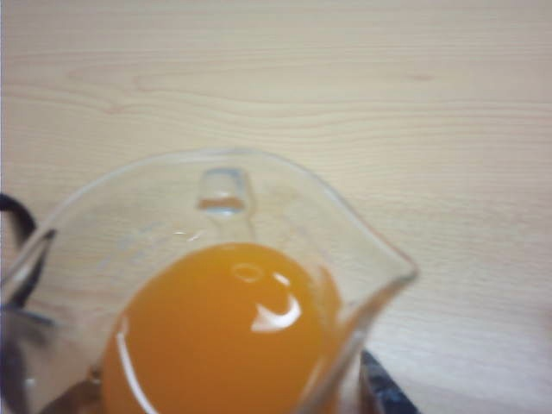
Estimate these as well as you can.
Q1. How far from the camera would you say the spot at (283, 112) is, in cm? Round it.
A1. ~20 cm.

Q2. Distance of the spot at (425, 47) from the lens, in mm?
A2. ~236 mm.

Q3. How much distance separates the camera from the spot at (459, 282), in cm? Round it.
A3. ~13 cm.

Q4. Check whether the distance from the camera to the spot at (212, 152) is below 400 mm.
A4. Yes.

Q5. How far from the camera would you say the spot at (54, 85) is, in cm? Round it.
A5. ~24 cm.

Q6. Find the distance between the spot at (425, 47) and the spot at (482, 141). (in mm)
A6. ~93 mm.

